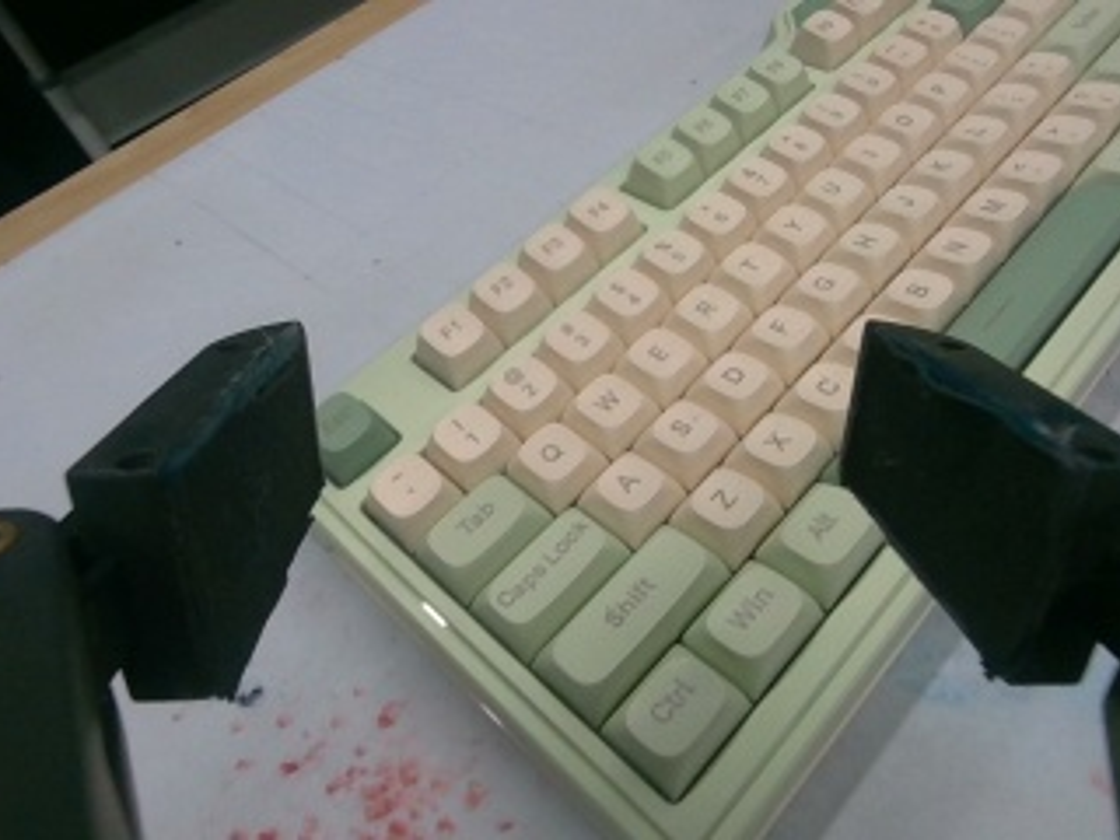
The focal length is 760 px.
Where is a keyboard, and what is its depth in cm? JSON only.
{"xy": [960, 166], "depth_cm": 20.8}
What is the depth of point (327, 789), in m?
0.169
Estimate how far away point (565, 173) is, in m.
0.300
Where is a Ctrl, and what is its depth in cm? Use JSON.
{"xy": [670, 729], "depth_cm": 13.4}
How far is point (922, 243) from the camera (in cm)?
20.0
